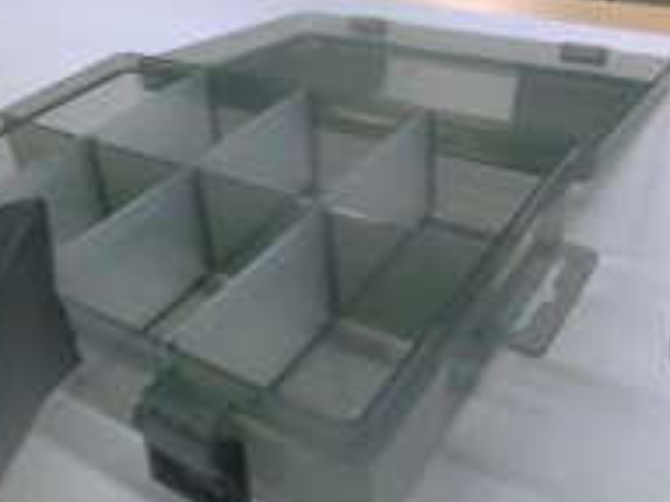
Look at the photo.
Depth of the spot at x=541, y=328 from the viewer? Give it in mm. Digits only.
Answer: 173
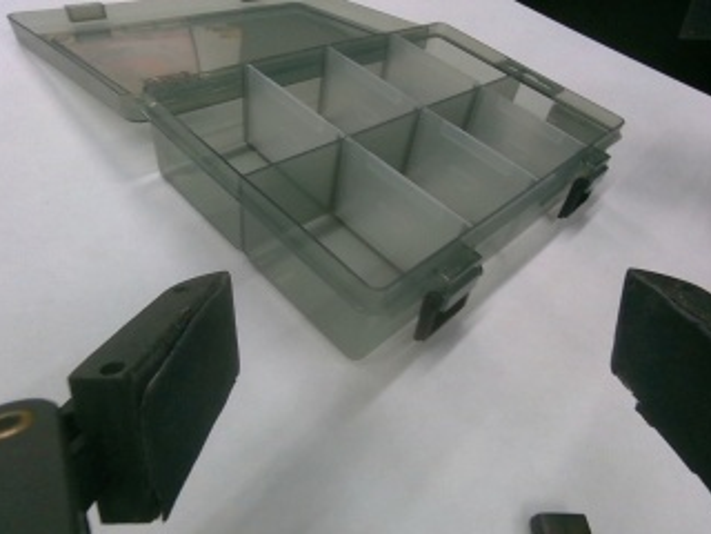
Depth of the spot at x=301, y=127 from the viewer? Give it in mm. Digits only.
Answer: 207
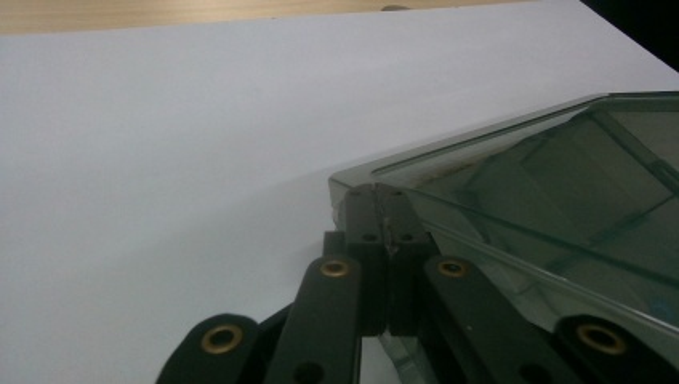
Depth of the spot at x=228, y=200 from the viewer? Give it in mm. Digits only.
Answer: 184
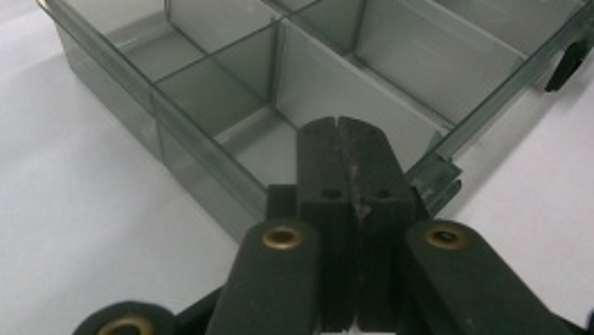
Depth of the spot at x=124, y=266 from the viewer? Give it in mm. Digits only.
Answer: 141
